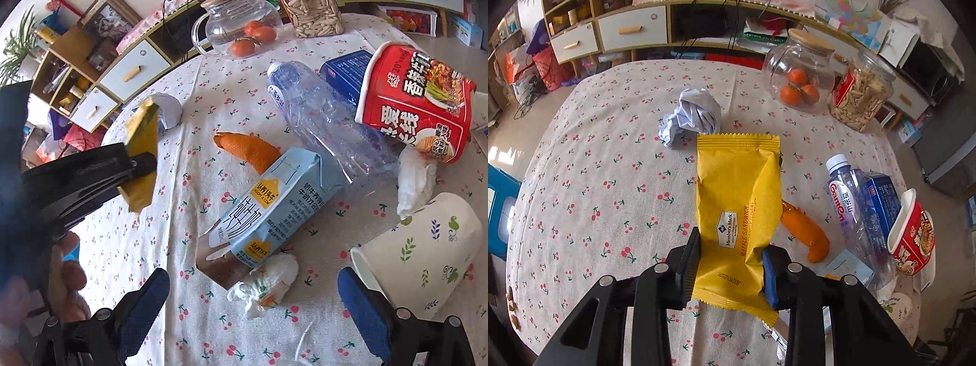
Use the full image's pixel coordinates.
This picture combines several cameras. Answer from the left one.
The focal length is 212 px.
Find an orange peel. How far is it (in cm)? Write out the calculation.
Pixel: (252, 149)
Opposite edges: (238, 158), (254, 135)
Span in the image = √((254 - 238)² + (158 - 135)²) = 28 px
Physical span ≈ 2.7 cm
Depth = focal length · physical span / span in the image = 212 · 2.7 / 28 = 20.4 cm
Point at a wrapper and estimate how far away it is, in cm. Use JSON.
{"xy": [142, 140], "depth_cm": 15.9}
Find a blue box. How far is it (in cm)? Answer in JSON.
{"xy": [344, 70], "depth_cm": 15.9}
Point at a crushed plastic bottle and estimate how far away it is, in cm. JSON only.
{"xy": [323, 119], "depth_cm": 15.2}
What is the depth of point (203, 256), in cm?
14.8
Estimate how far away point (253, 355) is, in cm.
15.5
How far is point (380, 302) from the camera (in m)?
0.073
